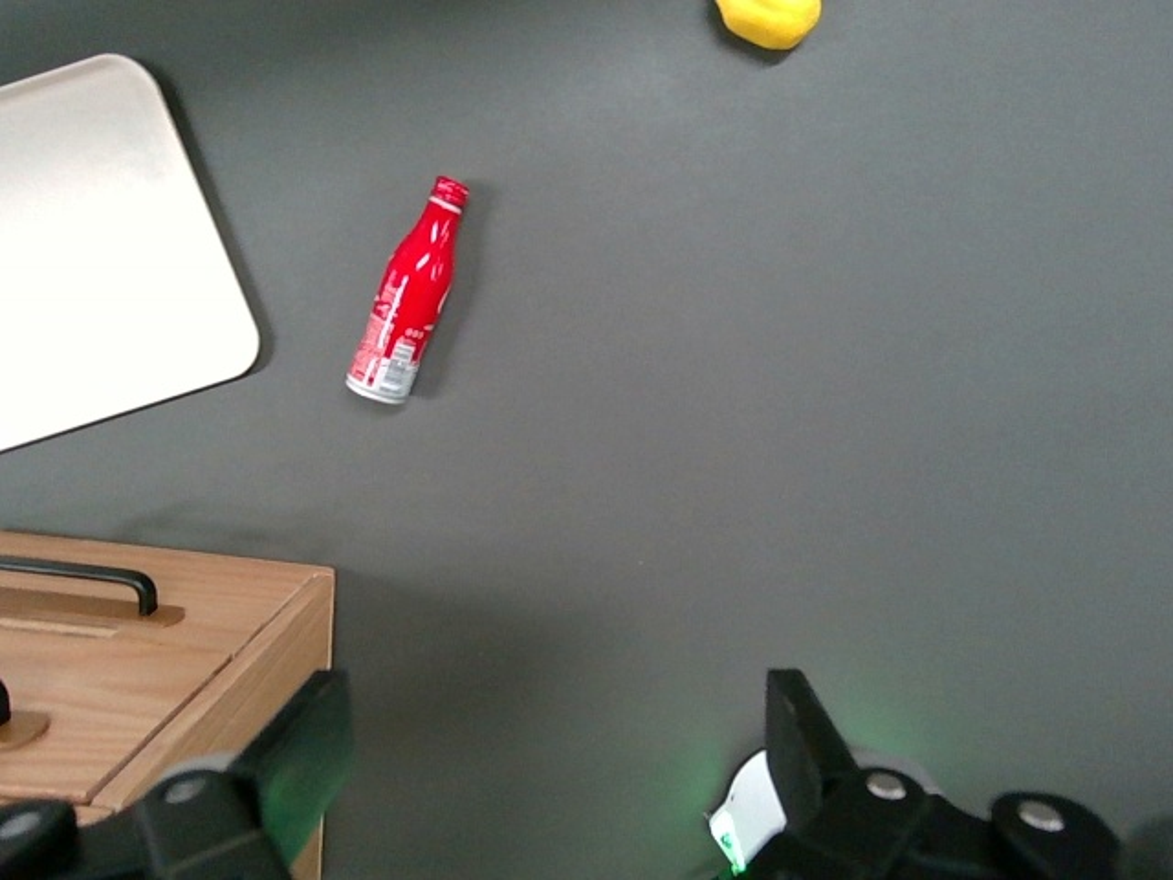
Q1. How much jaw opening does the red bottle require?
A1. 5.0 cm

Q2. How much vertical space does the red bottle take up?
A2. 4.1 cm

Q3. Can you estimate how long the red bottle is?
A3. 18.7 cm

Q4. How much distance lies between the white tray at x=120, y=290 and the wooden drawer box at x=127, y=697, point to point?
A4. 35.5 cm

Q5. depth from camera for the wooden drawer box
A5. 41.6 cm

